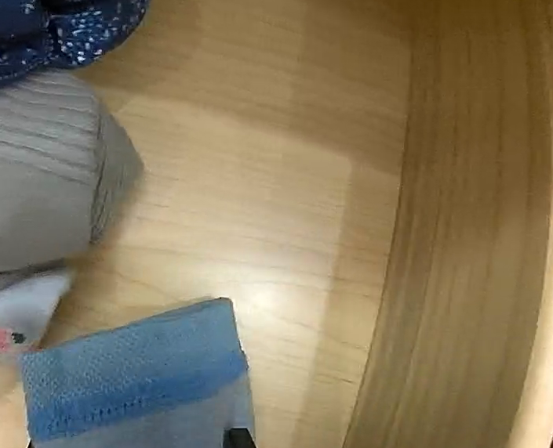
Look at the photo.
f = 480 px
### So how far away from us is the surface at (358, 196) in this picture?
Approx. 16.7cm.

### So how far away from us is the surface at (335, 59) in this picture?
Approx. 17.0cm.

### So how far away from us is the surface at (173, 206) in this picture?
Approx. 14.5cm.

### So how far away from us is the surface at (508, 277) in this picture?
Approx. 10.9cm.

